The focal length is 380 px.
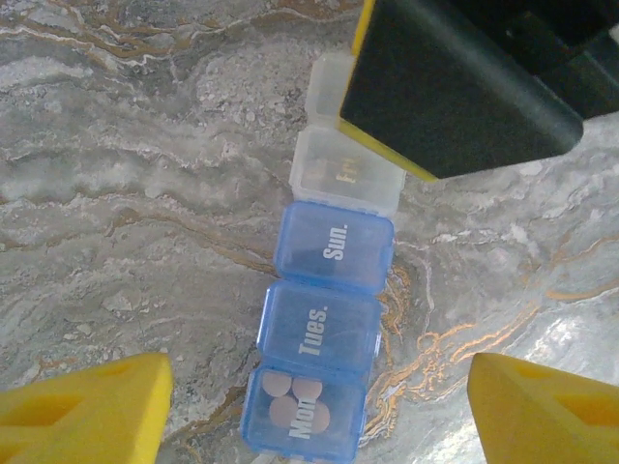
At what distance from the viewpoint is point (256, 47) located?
0.541 ft

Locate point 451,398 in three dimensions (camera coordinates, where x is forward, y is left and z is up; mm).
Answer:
(151, -55, -66)

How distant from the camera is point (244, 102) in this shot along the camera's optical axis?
0.162 m

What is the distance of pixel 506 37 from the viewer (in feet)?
0.246

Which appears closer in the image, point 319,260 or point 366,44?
point 366,44

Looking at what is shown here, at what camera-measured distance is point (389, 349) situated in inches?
5.98

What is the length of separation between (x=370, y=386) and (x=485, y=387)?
0.234 ft

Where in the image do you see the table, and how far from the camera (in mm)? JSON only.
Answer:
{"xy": [116, 145], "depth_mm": 156}

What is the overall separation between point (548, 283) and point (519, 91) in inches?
4.32

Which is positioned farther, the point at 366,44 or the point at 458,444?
the point at 458,444

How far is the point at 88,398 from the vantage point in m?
0.068

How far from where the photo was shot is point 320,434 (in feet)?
0.409

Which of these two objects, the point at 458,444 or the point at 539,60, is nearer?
the point at 539,60

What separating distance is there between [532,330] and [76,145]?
203mm

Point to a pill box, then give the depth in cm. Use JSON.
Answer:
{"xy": [334, 246], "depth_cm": 13.3}

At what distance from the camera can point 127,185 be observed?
15.4 centimetres

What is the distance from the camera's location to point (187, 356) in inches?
5.80

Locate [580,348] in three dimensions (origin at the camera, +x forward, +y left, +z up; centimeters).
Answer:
(15.6, -11.1, -4.8)

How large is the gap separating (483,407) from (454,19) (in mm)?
83
